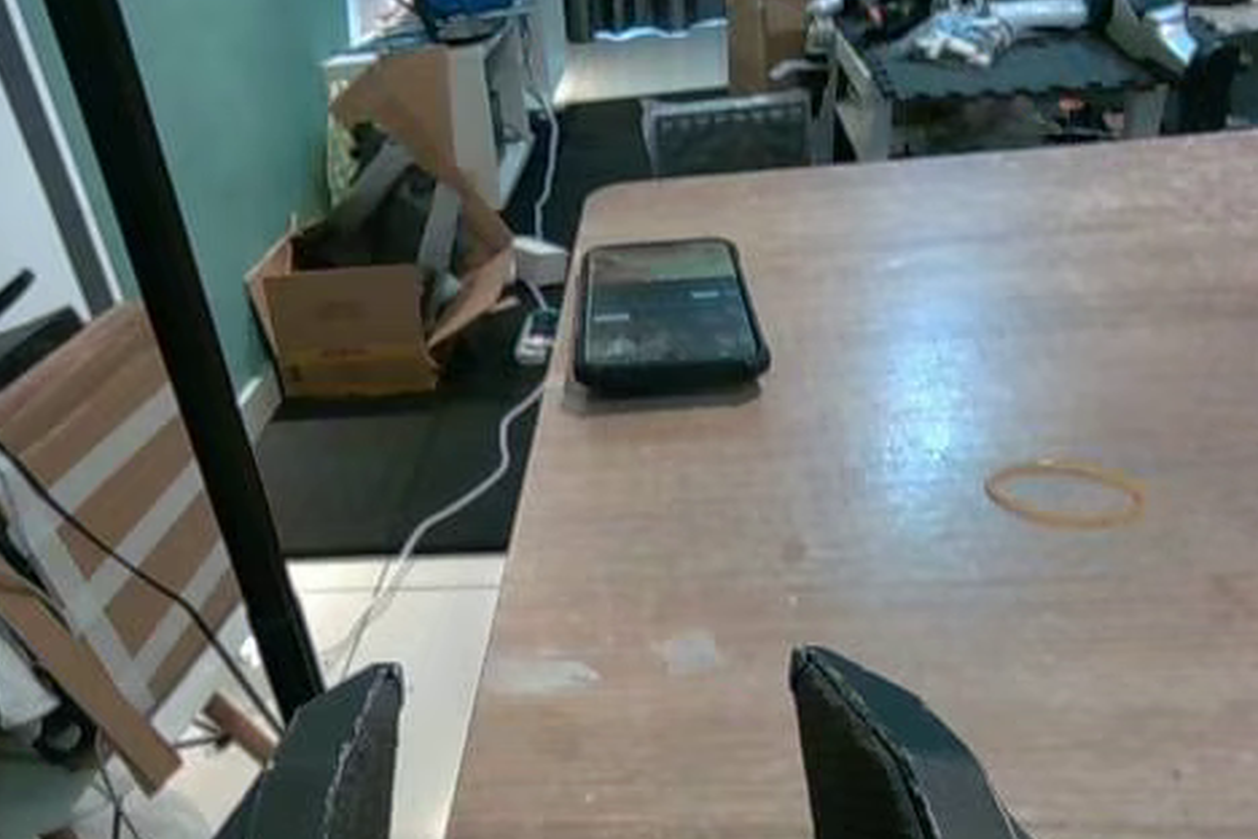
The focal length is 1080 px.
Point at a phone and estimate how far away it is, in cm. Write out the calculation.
Position in the image: (665, 324)
Endpoints: (579, 315), (753, 315)
Span in the image = 753 − 579 = 174 px
Actual span ≈ 7.5 cm
Depth = focal length × actual span / span in the image = 1080 × 7.5 / 174 = 46.6 cm
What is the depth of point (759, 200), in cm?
61.8
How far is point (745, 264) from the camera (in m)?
0.54
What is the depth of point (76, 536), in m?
0.71
